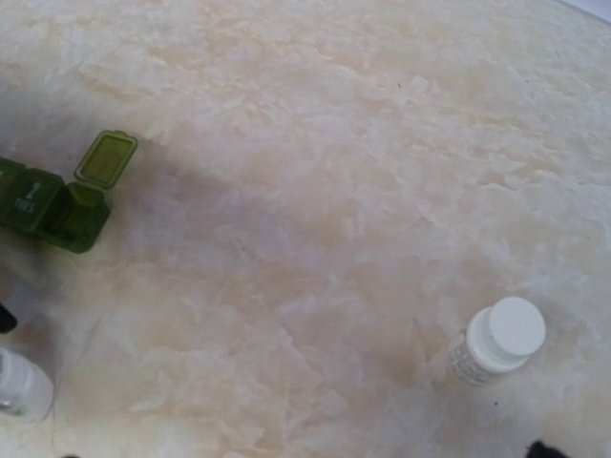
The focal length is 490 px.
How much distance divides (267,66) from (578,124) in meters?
0.250

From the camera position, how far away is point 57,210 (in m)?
0.275

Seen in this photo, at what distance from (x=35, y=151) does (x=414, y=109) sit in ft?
0.904

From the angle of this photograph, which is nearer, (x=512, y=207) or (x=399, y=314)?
(x=399, y=314)

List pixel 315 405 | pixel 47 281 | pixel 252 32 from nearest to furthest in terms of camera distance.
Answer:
pixel 315 405 → pixel 47 281 → pixel 252 32

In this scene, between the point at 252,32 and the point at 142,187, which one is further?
the point at 252,32

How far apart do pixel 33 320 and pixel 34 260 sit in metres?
0.039

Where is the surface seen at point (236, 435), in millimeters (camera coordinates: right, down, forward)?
(-33, 106, 237)

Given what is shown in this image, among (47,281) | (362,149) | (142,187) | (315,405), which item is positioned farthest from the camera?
(362,149)

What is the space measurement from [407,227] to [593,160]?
6.62 inches

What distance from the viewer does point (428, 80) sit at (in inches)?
14.35

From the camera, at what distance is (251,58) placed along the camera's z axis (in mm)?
367

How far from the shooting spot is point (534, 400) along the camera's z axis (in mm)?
250

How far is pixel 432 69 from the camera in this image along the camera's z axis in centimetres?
37.2

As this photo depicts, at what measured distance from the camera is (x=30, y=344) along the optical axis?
9.94 inches

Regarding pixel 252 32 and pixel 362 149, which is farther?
pixel 252 32

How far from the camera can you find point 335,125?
0.337 m

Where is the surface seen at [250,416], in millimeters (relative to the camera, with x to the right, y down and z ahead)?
(-26, 97, 242)

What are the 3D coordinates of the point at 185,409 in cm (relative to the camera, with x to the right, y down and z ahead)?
(-6.0, 9.4, 24.2)

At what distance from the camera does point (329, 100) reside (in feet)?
1.144

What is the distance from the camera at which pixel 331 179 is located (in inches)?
12.40

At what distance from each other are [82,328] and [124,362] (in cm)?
3.3

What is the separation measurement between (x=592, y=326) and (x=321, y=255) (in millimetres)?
175
